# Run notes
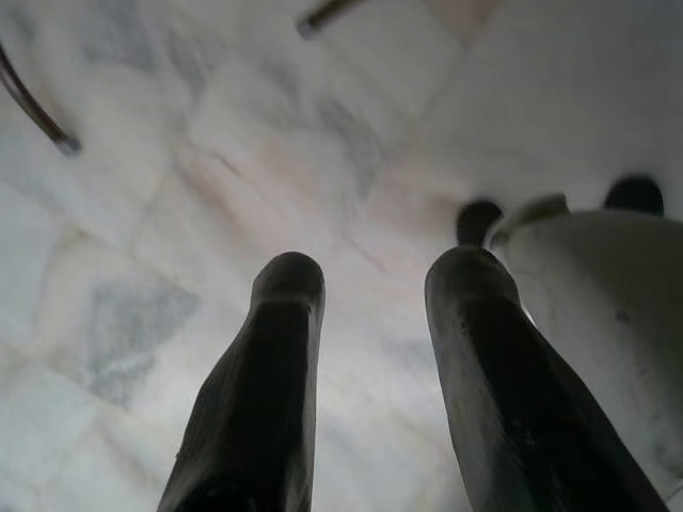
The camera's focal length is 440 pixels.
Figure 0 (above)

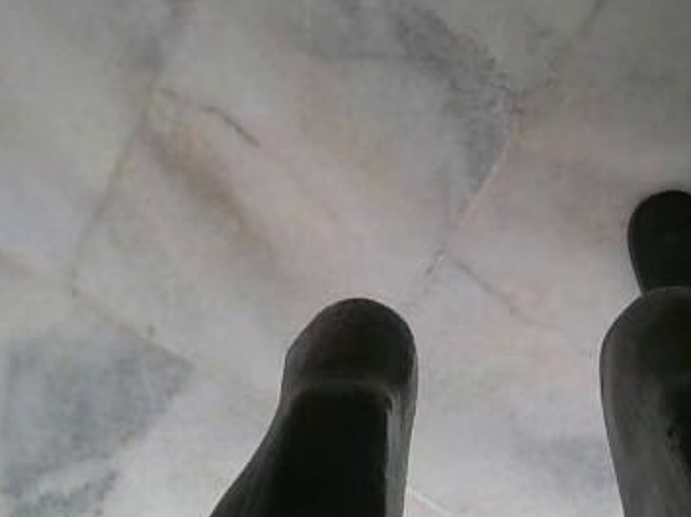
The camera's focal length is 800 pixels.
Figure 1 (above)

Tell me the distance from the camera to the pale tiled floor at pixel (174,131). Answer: The depth is 26.3 inches.
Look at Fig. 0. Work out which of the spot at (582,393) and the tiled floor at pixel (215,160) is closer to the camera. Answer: The spot at (582,393), it seems.
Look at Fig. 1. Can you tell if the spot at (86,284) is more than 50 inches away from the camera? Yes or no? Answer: no
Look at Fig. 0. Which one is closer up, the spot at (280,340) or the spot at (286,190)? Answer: It looks like the spot at (280,340) is nearer.
